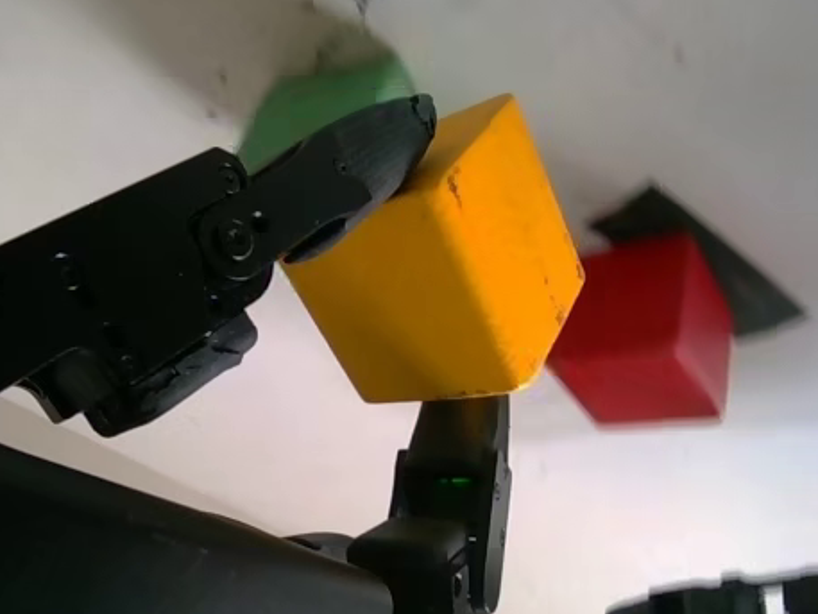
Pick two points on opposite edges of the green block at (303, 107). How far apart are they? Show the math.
True size ≈ 5.4 cm
Endpoints: (241, 138), (400, 61)
Size in the image = √((400 - 241)² + (138 - 61)²) = 177 px
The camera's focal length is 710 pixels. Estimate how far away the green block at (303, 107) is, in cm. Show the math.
Depth = focal length × true size / size in the image = 710 × 5.4 / 177 = 21.7 cm
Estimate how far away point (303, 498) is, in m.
0.649
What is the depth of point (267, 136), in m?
0.214
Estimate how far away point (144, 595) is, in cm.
6.4
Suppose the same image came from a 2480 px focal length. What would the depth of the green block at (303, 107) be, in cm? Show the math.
Depth = focal length × true size / size in the image = 2480 × 5.4 / 177 = 75.7 cm
